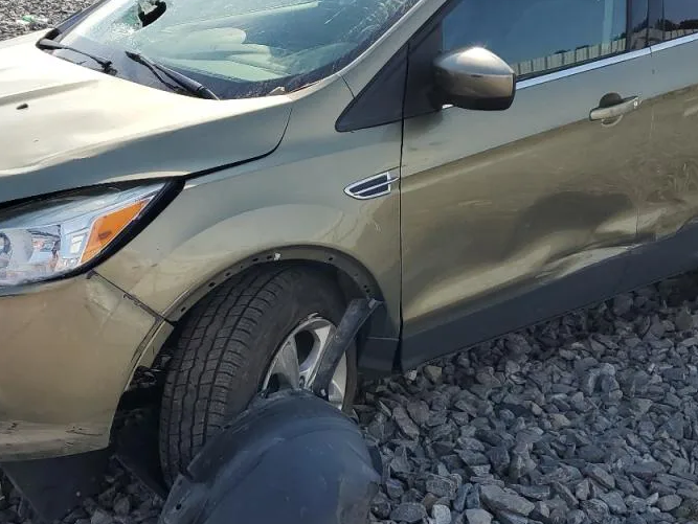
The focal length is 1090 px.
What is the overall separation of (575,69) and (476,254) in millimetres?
764

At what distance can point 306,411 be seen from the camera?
9.50 feet

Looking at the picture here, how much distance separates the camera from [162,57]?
3.61 meters

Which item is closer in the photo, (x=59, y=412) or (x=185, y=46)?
(x=59, y=412)

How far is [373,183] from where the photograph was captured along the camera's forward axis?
3232 millimetres

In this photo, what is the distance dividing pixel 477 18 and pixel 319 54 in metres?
0.55

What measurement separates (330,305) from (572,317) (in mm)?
1973

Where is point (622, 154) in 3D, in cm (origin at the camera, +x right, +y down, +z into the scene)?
(97, -38, 395)

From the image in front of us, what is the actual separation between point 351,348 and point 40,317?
3.57 ft

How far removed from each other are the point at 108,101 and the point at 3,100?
0.35m

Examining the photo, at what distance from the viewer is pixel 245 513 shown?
8.87 ft

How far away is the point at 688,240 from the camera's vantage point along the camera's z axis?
4.42 meters

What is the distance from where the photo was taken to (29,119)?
310cm

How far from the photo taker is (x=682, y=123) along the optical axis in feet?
13.6

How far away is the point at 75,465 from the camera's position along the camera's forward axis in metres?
3.01

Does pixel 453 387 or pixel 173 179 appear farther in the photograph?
pixel 453 387

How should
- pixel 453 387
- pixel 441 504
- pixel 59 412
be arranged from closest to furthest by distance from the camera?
pixel 59 412 < pixel 441 504 < pixel 453 387

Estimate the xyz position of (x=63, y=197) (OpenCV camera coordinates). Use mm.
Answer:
(-736, -167, 2770)

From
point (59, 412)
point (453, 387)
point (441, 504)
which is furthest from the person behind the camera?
point (453, 387)

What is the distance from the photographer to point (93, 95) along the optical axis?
328 centimetres

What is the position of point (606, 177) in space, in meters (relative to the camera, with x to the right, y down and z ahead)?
(0.91, -0.30, 3.92)

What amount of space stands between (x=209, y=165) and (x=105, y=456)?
899mm

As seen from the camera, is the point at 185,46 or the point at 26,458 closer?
the point at 26,458
